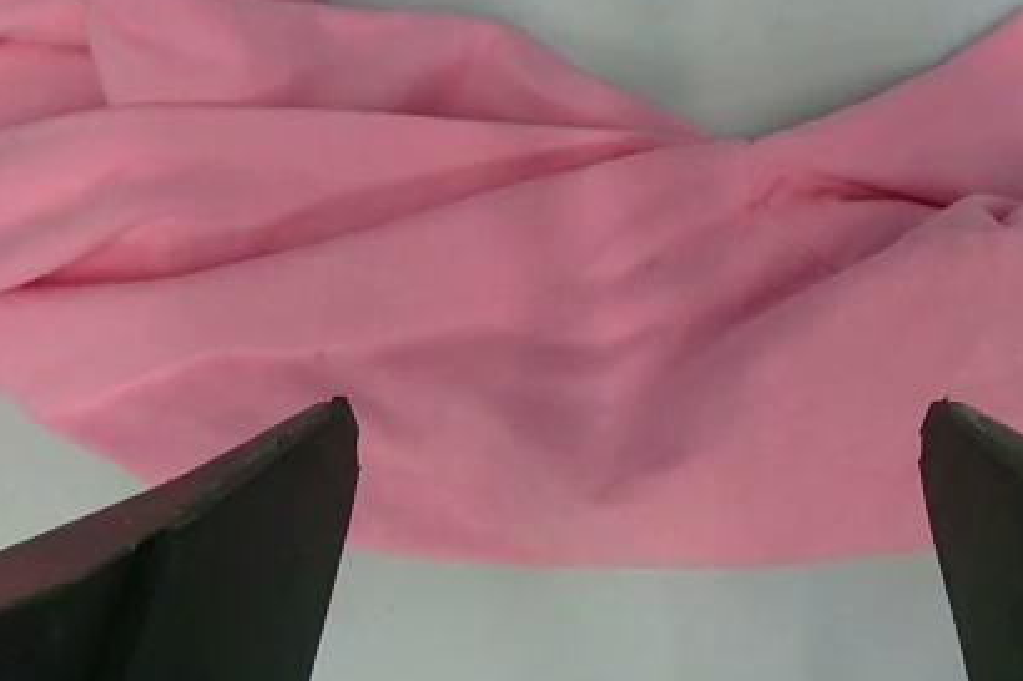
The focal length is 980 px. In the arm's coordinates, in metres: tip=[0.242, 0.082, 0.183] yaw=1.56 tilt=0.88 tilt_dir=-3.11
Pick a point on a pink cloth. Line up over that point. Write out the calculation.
Pink cloth: at (165, 198)
Where the gripper would land: (669, 361)
Gap right in the image ~ -0.146 m
Gap up in the image ~ 0.049 m
Image right, in the arm's axes = (cos(yaw), sin(yaw)) = (cos(1.56), sin(1.56)) = (0.011, 1.000)
Image up, in the arm's axes = (-sin(yaw), cos(yaw)) = (-1.000, 0.011)
Move = gap right * image right + gap up * image up = -0.146 * (0.011, 1.000) + 0.049 * (-1.000, 0.011) = (-0.051, -0.145) m
New position = tip + move = (0.242, 0.082) + (-0.051, -0.145) = (0.191, -0.063) m
Length of the move = sqrt((-0.051)**2 + (-0.145)**2) = 0.154 m
Lined up before moving (within 0.02 m)? 0.154 >= 0.02, so no
